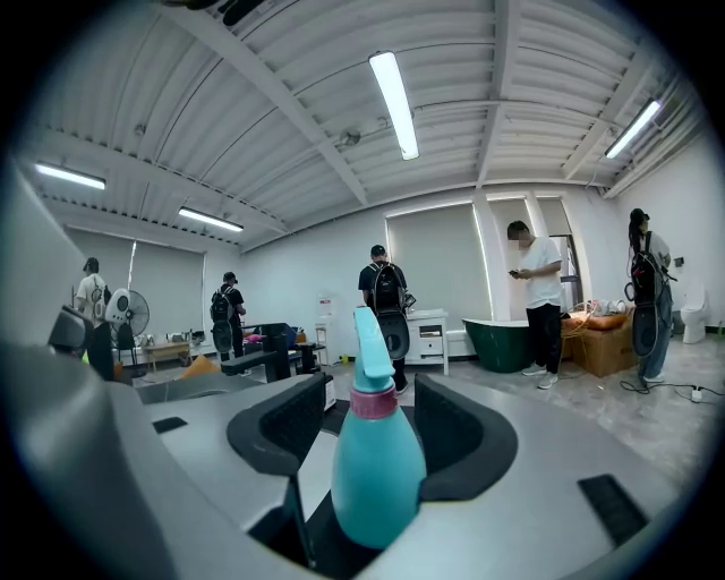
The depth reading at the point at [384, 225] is 10 ft.
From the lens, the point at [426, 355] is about 7 ft away.
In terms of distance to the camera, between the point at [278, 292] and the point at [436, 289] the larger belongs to the point at [278, 292].
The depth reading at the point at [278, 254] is 13 ft.
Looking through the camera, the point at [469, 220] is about 8 ft away.
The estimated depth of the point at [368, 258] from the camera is 10 ft.
